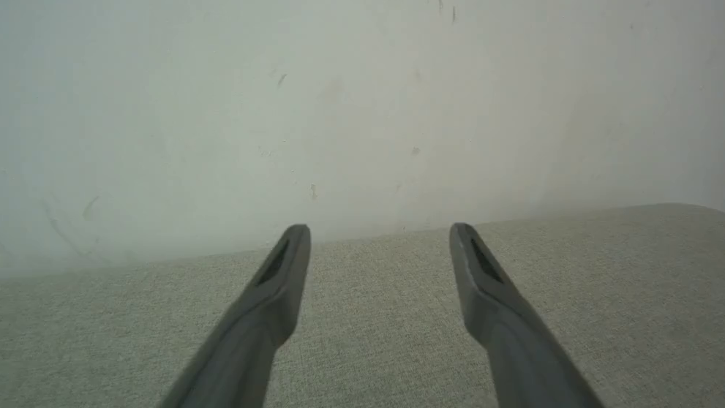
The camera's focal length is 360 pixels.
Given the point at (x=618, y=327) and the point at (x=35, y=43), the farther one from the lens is the point at (x=35, y=43).
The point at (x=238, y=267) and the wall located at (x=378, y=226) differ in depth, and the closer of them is the point at (x=238, y=267).
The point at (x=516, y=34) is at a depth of 390 mm.
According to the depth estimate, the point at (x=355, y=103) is 389 mm from the camera.
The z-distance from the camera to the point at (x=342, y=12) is 338 mm.
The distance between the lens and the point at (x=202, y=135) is 369 mm.
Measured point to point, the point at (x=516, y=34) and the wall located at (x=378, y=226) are 290 mm apart.
